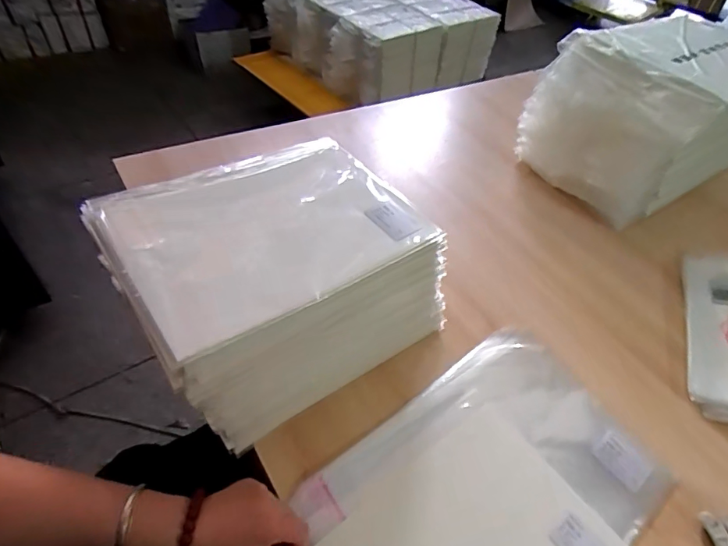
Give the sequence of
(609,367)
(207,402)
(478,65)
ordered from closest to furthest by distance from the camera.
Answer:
(207,402)
(609,367)
(478,65)

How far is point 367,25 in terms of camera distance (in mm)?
2081

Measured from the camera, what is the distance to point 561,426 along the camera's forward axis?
522mm

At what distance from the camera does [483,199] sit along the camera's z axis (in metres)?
0.810

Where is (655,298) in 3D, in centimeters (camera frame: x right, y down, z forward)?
(44.7, 3.9, 67.1)

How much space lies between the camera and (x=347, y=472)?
0.484 m

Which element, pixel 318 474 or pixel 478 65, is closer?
pixel 318 474

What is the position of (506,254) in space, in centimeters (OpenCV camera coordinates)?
(23.2, -3.0, 72.7)

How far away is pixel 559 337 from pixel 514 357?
101 millimetres

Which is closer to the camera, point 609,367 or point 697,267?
point 609,367

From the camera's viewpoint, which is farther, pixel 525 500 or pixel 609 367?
pixel 609 367

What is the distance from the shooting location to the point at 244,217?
49.8cm

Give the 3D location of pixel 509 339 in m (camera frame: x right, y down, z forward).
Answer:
(0.196, 0.090, 0.605)

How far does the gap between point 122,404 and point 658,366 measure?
54.30 inches

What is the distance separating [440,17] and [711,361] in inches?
79.95

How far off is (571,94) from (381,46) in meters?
1.499

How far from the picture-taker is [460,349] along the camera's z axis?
0.621 meters

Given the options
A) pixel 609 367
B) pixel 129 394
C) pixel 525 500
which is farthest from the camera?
pixel 129 394

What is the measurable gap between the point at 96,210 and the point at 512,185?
2.154 feet

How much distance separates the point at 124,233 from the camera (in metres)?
0.474

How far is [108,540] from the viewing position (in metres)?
0.392

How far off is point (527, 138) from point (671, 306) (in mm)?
412

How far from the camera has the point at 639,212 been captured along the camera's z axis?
77.6cm
